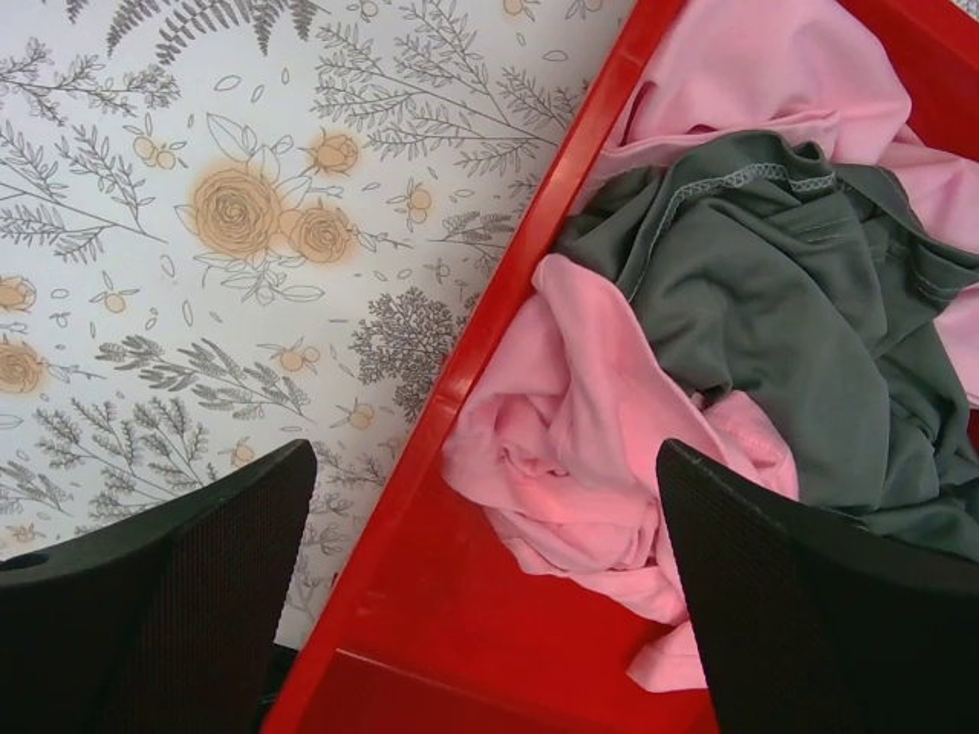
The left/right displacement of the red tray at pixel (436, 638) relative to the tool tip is 3.1 centimetres left.
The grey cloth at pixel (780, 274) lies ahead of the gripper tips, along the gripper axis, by 10.6 centimetres.
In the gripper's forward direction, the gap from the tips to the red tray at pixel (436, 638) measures 2.9 centimetres.
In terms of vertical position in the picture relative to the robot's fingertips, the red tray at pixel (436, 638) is further down.
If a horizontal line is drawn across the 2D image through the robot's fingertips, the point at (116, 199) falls above it.
